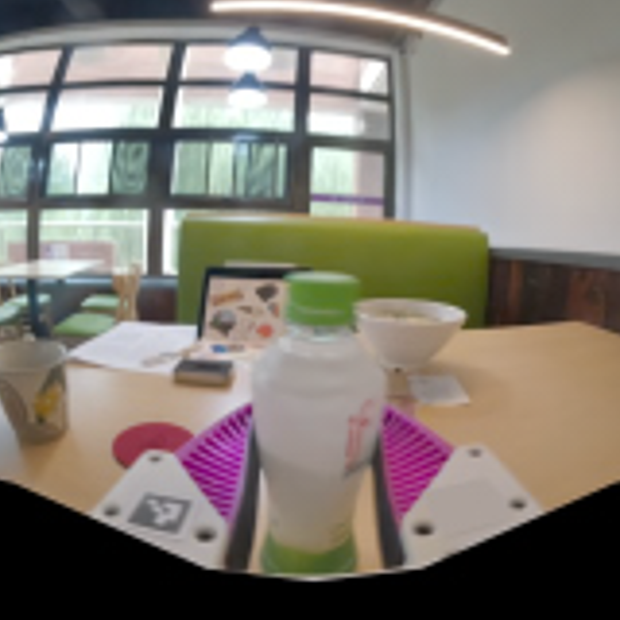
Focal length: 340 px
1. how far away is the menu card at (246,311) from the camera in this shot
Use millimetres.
about 701mm
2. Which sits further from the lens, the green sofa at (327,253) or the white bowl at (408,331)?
the green sofa
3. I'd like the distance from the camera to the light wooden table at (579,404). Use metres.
about 0.339m
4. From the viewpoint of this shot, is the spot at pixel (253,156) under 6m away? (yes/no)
yes
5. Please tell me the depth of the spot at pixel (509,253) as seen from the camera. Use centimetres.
about 119.8cm
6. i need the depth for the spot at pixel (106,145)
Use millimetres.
about 2469mm
